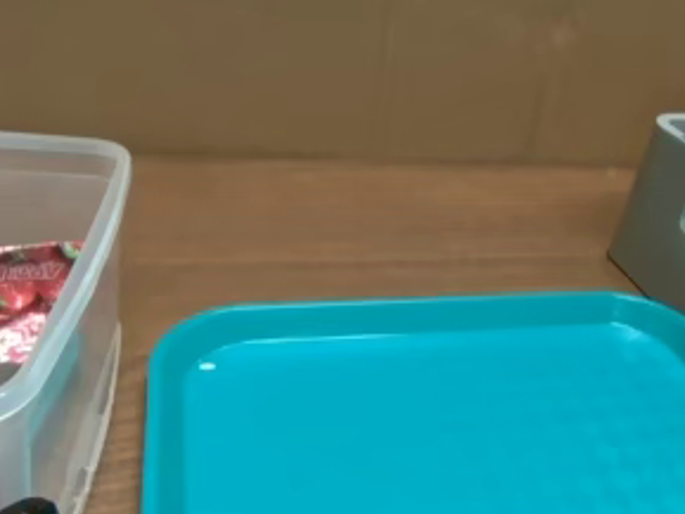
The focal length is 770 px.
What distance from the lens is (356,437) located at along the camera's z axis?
0.352 metres

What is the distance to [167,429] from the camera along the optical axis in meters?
0.341

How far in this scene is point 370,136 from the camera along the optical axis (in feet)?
2.072

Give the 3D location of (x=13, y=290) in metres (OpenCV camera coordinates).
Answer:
(-0.138, 0.014, 0.346)

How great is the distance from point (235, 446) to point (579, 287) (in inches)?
10.13

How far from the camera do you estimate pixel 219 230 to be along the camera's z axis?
518 mm

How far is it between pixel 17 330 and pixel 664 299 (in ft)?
1.215

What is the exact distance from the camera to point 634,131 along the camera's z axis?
66.5cm

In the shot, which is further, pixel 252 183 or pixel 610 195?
pixel 610 195

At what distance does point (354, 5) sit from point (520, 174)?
0.197m

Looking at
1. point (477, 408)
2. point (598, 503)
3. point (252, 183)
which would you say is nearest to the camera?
point (598, 503)

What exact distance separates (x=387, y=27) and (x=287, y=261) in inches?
8.44

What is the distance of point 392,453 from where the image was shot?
13.56 inches

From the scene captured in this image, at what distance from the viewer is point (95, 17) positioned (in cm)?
56.2

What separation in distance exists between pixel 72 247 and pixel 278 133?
0.980 ft

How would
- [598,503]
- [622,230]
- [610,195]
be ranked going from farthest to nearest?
[610,195] → [622,230] → [598,503]

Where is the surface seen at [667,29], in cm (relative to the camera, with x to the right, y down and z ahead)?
(27.3, -19.2, 62.0)

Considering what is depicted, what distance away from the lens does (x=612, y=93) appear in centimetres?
64.3

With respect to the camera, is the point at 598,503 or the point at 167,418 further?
the point at 167,418

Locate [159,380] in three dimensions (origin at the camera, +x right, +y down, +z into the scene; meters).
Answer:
(-0.081, 0.056, 0.362)

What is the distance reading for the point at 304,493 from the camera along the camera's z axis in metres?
0.321

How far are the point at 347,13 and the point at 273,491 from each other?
381mm

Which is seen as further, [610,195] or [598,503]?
[610,195]
